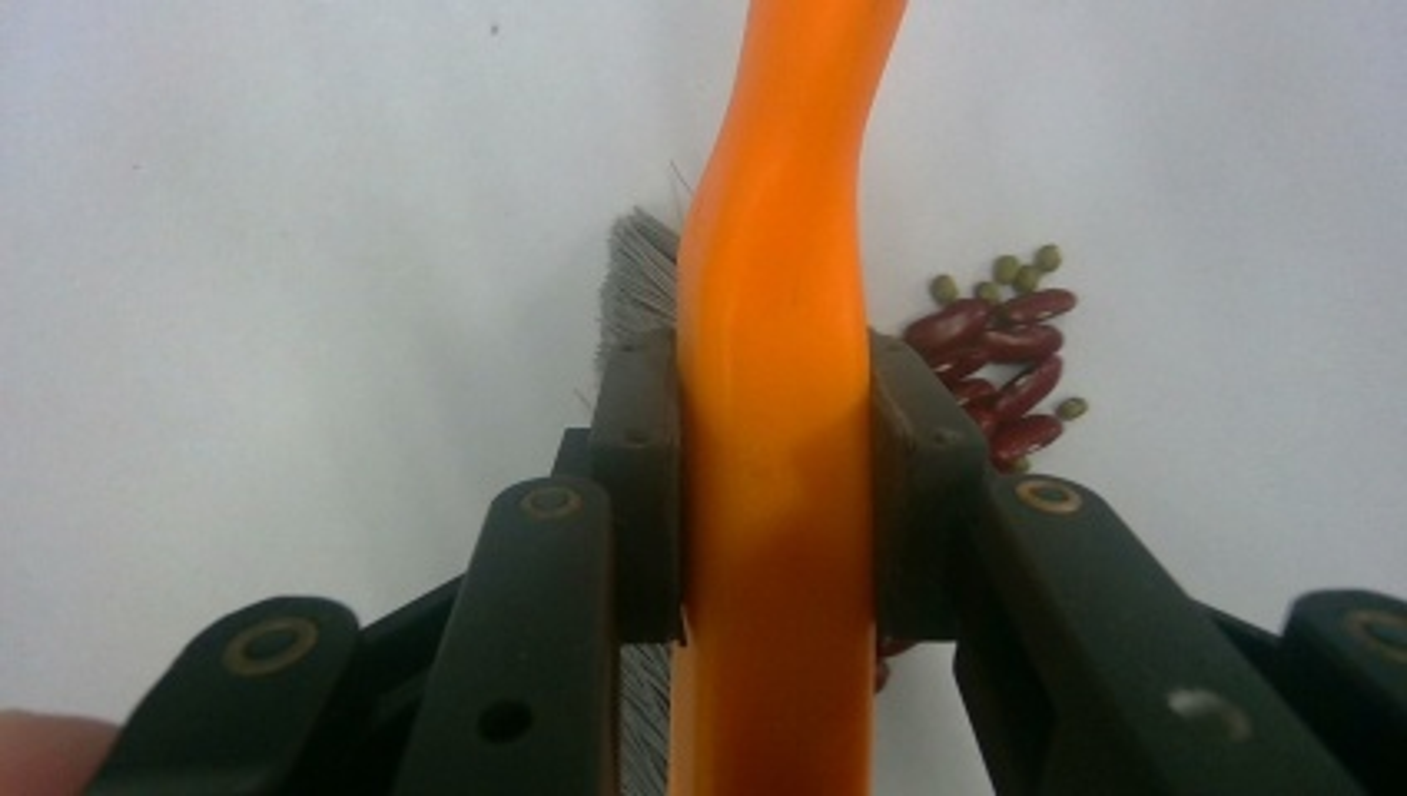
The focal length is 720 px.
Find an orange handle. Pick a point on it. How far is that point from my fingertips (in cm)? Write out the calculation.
Where the fingertips would meet: pixel (758, 453), depth ≈ 11.2 cm
Orange handle: pixel (774, 664), depth ≈ 8.6 cm
Ahead = object depth − fingertip depth = 8.6 − 11.2 = -2.6 cm
Right of the fingertips ≈ 0.0 cm
Down from the fingertips ≈ 2.3 cm
Distance = √(ahead² + right² + down²) = √((-2.6)² + 0.0² + 2.3²) = 3.5 cm
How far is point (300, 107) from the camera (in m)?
0.153
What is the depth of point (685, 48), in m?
0.144
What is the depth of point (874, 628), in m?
0.088
